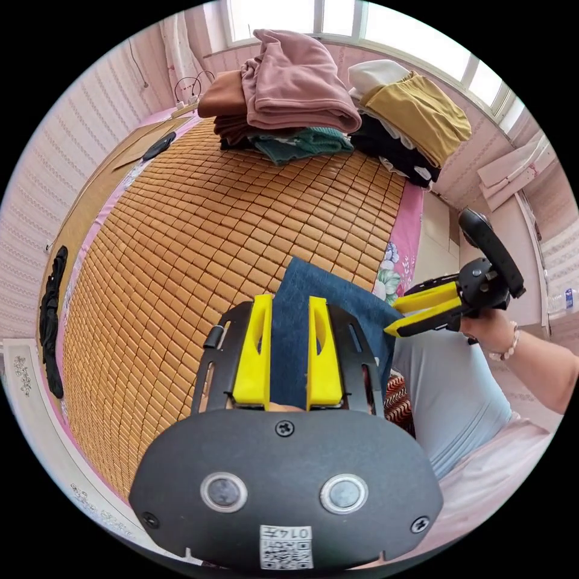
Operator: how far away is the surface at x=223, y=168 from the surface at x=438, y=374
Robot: 613 millimetres
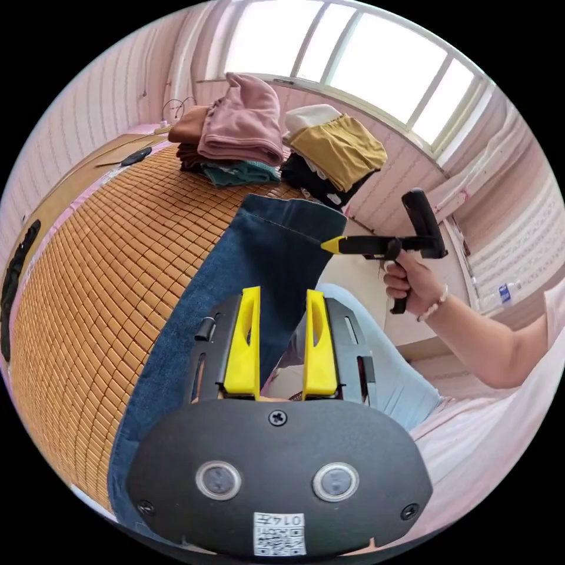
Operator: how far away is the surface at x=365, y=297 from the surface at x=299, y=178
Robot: 1011 millimetres
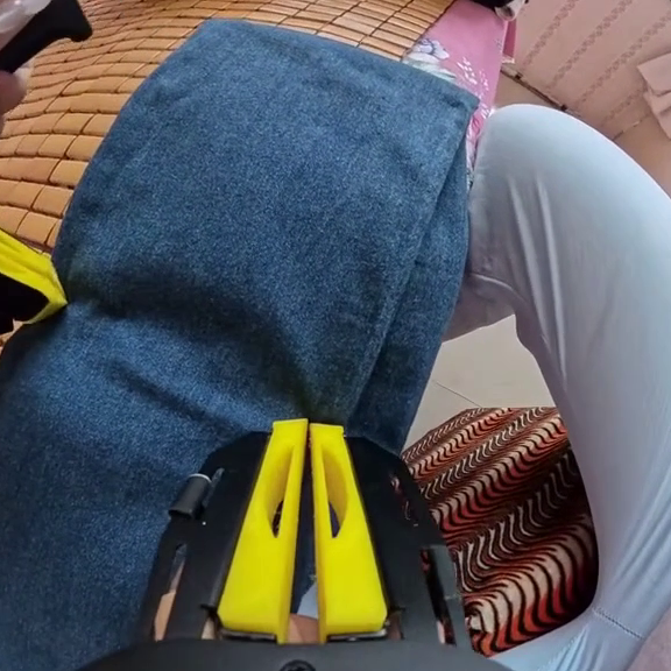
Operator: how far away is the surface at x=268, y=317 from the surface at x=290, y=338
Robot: 15 millimetres
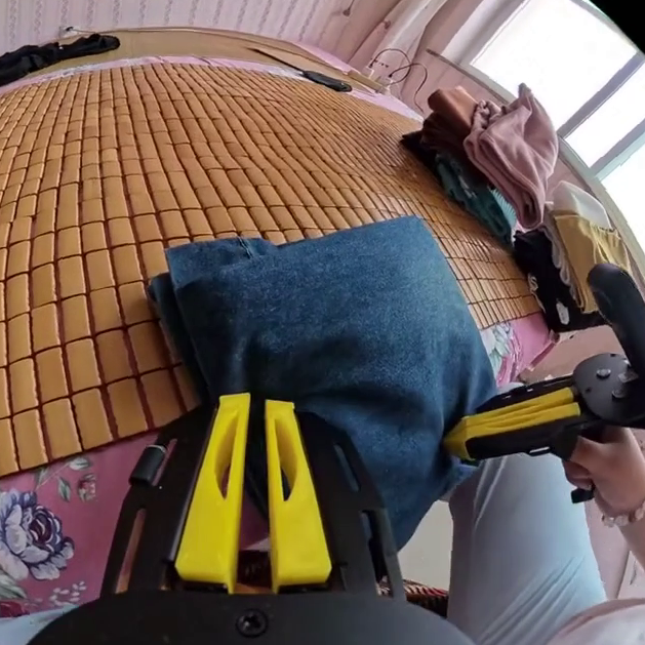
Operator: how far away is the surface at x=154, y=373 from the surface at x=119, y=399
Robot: 32 millimetres
